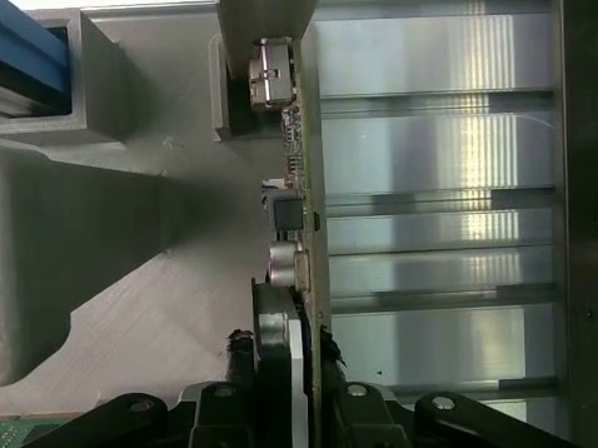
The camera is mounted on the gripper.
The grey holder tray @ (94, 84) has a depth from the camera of 16 cm.
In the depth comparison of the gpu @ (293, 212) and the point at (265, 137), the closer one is the gpu @ (293, 212).
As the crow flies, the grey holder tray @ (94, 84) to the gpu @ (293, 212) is 8 cm.
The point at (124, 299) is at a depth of 19 cm.
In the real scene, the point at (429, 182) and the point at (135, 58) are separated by 13 cm, point to point.
